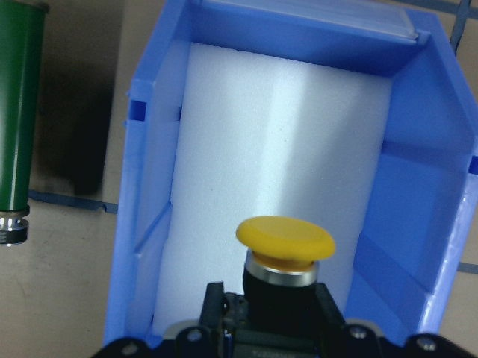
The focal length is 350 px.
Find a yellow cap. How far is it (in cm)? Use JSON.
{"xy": [293, 242], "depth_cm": 14.3}
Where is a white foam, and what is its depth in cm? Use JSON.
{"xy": [281, 136], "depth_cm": 29.7}
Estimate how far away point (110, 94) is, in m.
0.316
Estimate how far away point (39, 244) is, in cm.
33.9
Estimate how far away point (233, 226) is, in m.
0.309
